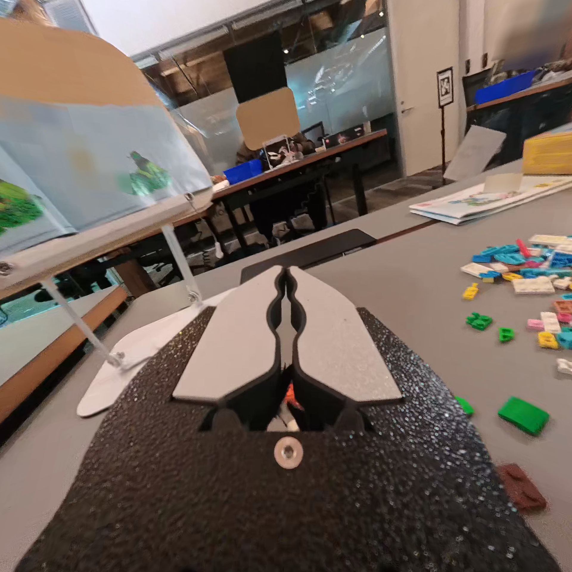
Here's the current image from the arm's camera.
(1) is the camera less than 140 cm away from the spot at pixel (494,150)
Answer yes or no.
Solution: no
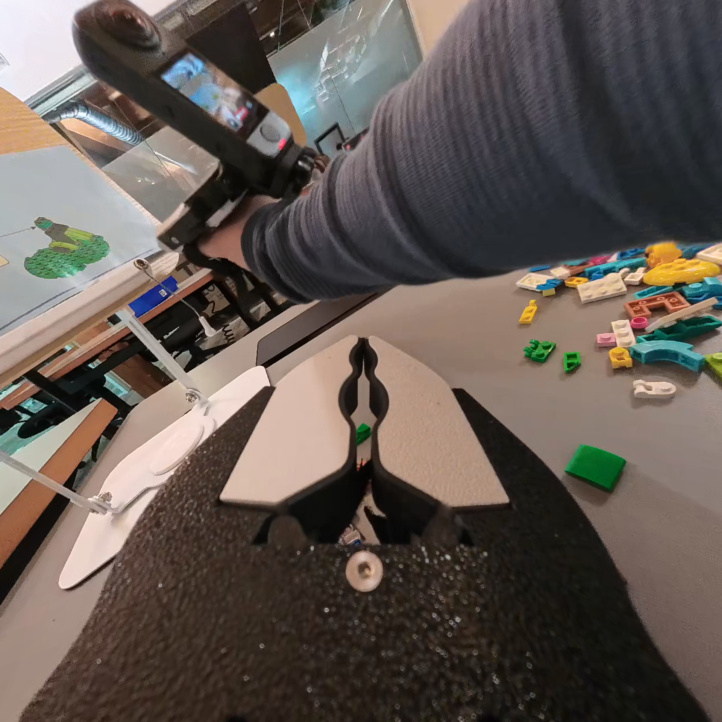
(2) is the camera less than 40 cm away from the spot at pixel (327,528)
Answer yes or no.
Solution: yes
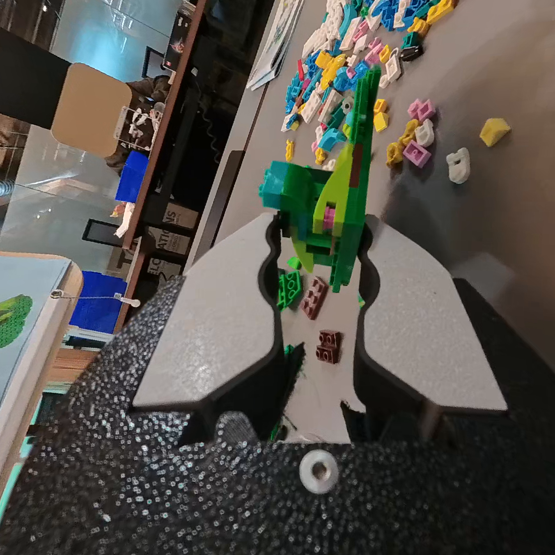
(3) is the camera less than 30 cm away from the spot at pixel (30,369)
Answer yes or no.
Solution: no
